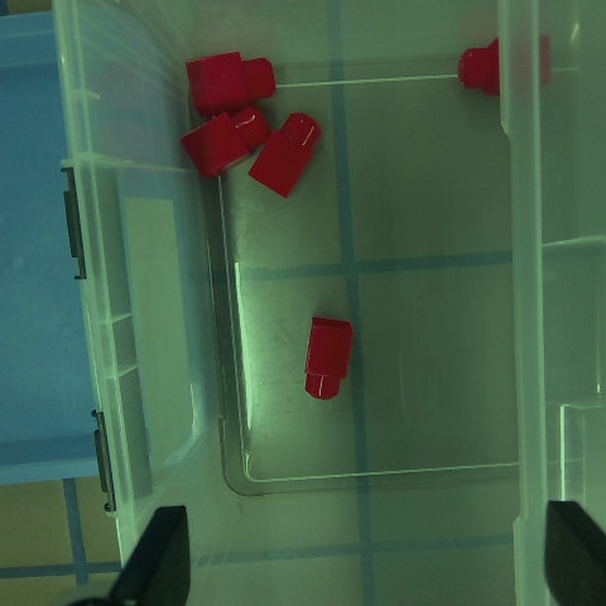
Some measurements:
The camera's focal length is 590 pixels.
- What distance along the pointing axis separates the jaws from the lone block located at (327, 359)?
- 25.7 cm forward.
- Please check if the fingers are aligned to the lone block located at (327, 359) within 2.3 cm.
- Yes
